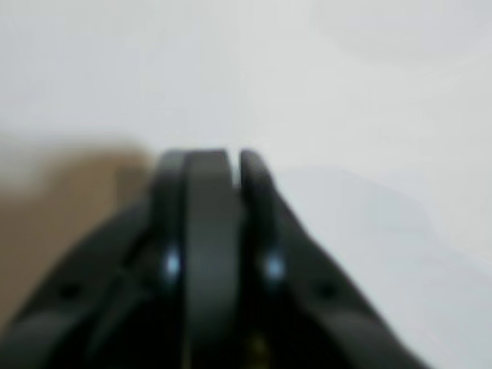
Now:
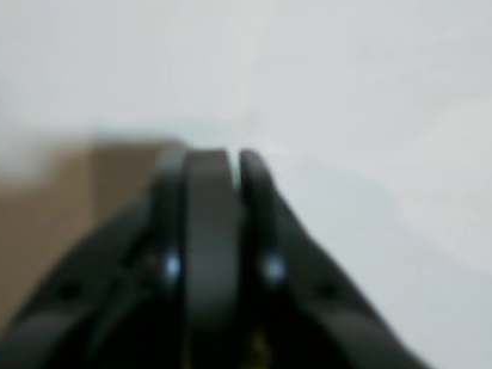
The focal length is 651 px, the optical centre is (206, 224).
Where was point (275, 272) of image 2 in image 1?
on the gripper
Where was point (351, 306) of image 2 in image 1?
on the gripper
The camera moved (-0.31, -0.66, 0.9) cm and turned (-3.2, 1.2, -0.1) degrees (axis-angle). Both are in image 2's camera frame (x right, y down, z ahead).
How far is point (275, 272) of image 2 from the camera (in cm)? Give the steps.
Same point in image 1: it moves with the camera, so can't triangulate
Depth ≈ 9.1 cm
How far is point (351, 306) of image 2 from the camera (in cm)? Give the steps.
Same point in image 1: it moves with the camera, so can't triangulate
Depth ≈ 8.4 cm
